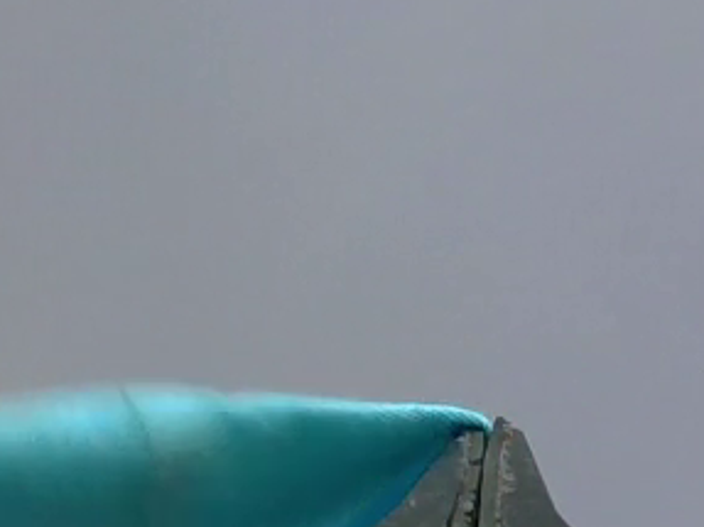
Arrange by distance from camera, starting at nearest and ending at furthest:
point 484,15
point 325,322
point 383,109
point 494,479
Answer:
point 494,479
point 484,15
point 383,109
point 325,322

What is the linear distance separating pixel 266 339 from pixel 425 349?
138 mm

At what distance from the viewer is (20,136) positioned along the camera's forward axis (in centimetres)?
86.0

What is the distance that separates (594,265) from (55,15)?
466mm

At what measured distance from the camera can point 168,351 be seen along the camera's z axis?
2.816ft

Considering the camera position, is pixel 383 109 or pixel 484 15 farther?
pixel 383 109

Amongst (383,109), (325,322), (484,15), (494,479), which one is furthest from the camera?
(325,322)

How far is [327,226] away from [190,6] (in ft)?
0.63

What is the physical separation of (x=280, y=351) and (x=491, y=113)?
0.877 feet

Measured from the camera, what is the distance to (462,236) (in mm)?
727

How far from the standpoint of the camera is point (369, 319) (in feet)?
2.54

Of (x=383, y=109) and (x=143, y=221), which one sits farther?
(x=143, y=221)

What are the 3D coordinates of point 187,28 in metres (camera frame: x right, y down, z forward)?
(-0.121, -0.177, 0.775)

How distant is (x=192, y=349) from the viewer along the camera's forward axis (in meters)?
0.85

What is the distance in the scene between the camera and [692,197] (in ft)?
2.14

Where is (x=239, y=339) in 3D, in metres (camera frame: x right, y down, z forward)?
(-0.091, 0.064, 0.827)

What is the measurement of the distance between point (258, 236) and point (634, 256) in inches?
11.76

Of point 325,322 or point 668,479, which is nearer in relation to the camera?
point 668,479

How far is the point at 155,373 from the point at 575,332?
372 millimetres

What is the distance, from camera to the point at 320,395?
0.81 meters

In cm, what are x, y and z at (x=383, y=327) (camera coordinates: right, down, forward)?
(2.6, 5.1, 77.1)

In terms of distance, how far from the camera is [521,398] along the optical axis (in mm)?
740

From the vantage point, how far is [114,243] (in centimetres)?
85.0
